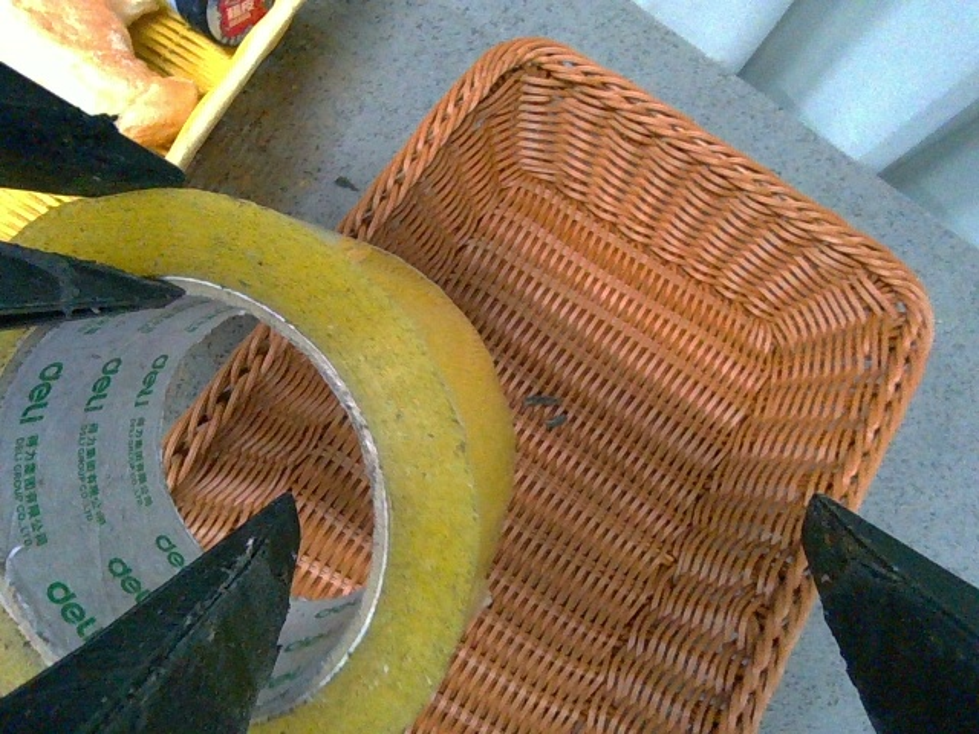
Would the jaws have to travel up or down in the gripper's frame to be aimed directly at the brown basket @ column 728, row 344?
down

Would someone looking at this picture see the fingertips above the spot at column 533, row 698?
yes

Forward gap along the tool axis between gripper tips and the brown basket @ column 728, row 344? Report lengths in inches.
8.2 in

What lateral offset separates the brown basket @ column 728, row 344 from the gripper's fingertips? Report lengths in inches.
right: 4.6 in

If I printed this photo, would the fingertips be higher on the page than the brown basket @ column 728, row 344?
no

